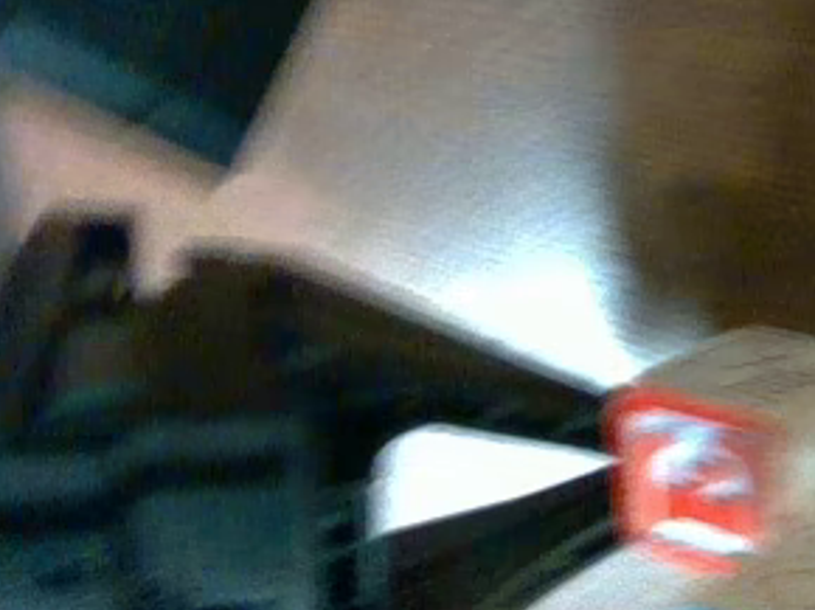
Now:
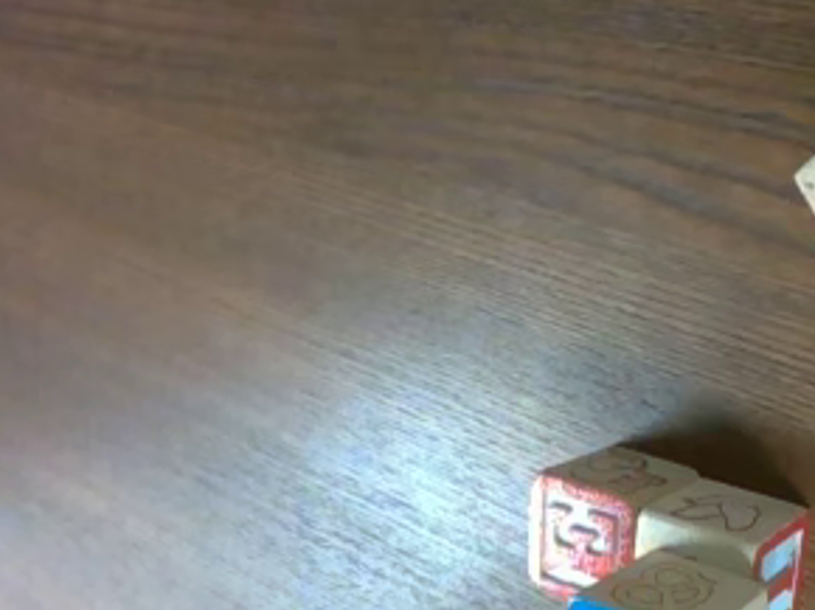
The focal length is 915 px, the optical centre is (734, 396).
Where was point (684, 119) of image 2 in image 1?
out of view
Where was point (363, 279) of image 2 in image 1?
[385, 136]
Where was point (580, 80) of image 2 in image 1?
out of view
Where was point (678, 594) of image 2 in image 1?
out of view
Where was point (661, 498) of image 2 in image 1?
out of view
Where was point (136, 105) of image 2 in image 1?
out of view
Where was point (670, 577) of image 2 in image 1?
out of view
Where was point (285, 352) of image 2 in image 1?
[321, 250]
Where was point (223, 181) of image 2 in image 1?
hidden
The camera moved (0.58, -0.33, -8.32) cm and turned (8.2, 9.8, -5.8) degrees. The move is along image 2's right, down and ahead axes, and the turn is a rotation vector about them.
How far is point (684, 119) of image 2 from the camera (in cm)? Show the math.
Match in image 1: out of view, so can't triangulate
Estimated depth ≈ 21.8 cm
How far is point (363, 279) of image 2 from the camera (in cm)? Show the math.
Match in image 1: (385, 136)
Lens distortion: small
Without the rotation = (385, 136) rotated by (-8.2, -9.8, 5.8) degrees = (231, 215)
Parallax in x = 231 - 363 = -132 px
Pixels from centre = 231 - 734 = -503 px
Depth = (focal length × move right - pixels from centre × move ahead) / parallax = (915 × 0.58 - (-503) × (-8.32)) / (-132) = (530.7 - 4184.96) / (-132) = -3654.26 / (-132) = 27.7 cm
